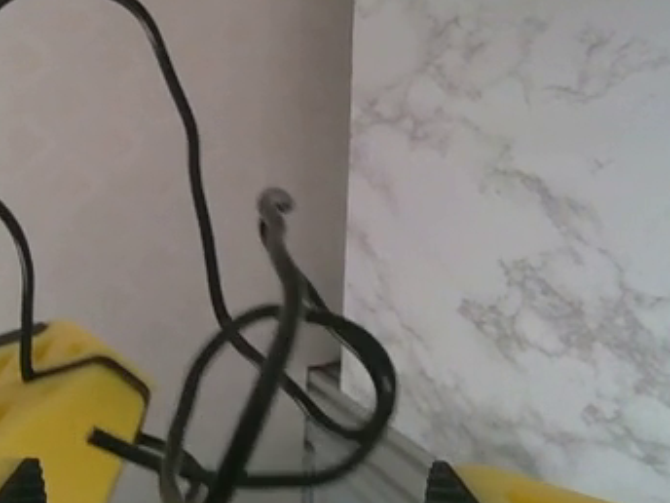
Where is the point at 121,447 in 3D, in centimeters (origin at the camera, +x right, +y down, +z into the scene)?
(-4.5, 4.2, 16.1)

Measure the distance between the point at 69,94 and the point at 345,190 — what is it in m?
0.27

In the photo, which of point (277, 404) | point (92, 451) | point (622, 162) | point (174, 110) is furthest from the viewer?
point (277, 404)

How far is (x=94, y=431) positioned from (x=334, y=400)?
1.838 feet

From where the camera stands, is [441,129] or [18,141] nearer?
[441,129]

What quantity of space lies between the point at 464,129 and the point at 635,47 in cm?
14.0

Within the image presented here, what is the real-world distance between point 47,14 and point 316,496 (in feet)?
1.64

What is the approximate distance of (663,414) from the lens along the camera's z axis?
0.40m

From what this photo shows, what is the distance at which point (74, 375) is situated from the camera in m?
0.17

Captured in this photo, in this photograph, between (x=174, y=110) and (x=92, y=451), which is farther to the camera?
(x=174, y=110)

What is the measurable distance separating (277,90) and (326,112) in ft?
0.17

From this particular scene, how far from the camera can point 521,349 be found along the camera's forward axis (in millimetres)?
483

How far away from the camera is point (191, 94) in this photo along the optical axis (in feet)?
2.12

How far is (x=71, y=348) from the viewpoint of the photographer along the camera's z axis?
175 mm

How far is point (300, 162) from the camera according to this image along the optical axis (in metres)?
0.70

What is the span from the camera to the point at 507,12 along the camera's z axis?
1.562 ft

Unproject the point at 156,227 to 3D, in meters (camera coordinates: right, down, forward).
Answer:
(-0.154, -0.021, 0.649)

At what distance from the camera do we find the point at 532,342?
0.47 metres

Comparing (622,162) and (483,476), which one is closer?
(483,476)

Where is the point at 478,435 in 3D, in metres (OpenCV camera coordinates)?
(0.091, 0.120, 0.527)

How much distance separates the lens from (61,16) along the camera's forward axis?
1.917 feet

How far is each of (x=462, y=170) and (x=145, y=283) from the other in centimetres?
29.0

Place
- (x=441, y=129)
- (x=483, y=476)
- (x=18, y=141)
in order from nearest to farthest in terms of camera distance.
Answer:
(x=483, y=476) → (x=441, y=129) → (x=18, y=141)
